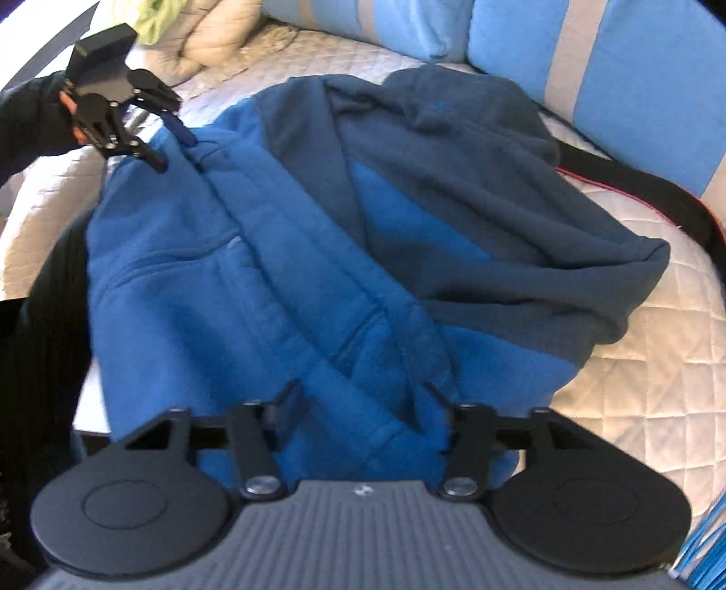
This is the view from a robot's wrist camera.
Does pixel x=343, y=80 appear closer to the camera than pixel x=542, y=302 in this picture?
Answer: no
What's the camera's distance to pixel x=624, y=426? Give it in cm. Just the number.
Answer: 17.4
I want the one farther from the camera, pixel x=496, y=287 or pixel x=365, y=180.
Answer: pixel x=365, y=180
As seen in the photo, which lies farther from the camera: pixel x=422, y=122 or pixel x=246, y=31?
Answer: pixel x=246, y=31
